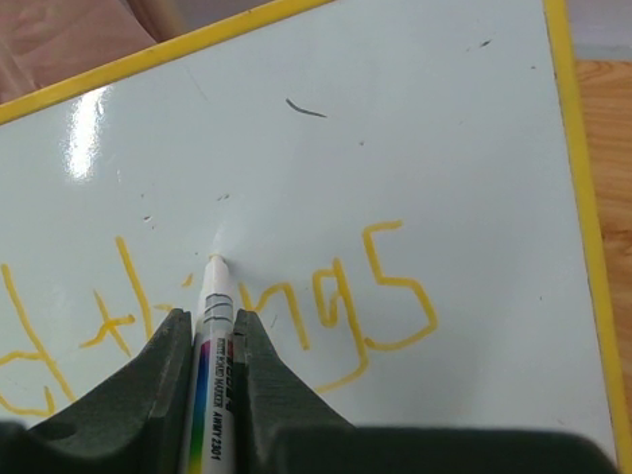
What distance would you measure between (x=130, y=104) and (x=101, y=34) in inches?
2.14

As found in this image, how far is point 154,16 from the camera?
0.973 feet

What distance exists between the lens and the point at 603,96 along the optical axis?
1.414ft

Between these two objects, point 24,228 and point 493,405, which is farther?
point 493,405

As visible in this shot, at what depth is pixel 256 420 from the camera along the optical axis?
0.080 m

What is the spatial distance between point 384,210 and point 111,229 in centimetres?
9.1

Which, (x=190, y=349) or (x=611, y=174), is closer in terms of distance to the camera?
(x=190, y=349)

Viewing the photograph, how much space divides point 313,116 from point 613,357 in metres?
0.135

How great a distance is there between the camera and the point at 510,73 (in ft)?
0.597

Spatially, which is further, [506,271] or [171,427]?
[506,271]

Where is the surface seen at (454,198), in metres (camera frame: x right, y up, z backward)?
(0.043, 0.012, -0.193)

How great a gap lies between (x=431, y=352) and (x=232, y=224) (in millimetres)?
84

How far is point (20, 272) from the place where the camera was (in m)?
0.192

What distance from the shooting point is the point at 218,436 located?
92 mm

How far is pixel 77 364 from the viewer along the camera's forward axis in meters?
0.205

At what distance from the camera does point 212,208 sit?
7.45 inches

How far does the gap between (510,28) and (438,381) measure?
11.9 centimetres

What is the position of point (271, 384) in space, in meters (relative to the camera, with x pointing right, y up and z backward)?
(-0.008, -0.025, -0.097)

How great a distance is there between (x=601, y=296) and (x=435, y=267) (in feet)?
0.187

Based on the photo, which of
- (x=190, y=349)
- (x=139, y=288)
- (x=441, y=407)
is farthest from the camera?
(x=441, y=407)

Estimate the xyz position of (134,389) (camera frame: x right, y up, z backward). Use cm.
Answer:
(-3.0, -2.5, -9.1)

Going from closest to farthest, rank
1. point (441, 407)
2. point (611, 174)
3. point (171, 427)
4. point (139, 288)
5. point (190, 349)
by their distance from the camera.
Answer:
point (171, 427) < point (190, 349) < point (139, 288) < point (441, 407) < point (611, 174)

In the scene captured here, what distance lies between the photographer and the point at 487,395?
0.713ft
